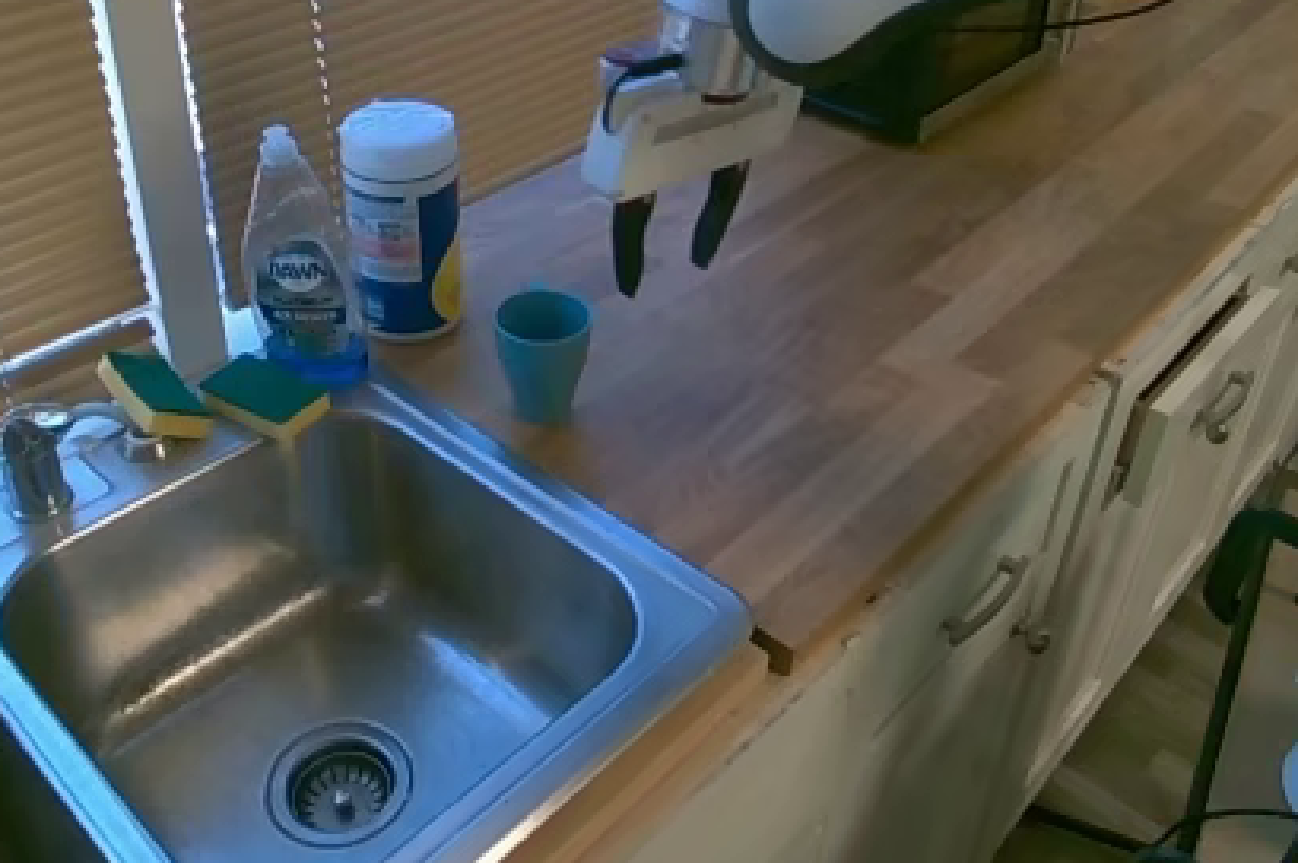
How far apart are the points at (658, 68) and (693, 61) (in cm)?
2.5
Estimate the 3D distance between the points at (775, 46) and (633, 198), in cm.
19.9
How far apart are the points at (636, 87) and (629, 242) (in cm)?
13.1
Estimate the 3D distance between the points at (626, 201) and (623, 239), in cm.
3.5
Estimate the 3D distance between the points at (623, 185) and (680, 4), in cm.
12.7
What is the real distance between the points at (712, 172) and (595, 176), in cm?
14.5
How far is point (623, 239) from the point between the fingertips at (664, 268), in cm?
6.8
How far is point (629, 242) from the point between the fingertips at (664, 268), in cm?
6.9
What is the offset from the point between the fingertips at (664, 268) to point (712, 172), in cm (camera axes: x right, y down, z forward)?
3.6, -7.3, -0.9
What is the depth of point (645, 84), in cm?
86.0
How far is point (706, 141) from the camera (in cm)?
91.4
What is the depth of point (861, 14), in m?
0.711
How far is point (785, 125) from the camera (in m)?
0.975
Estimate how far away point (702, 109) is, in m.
0.898
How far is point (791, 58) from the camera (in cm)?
73.7
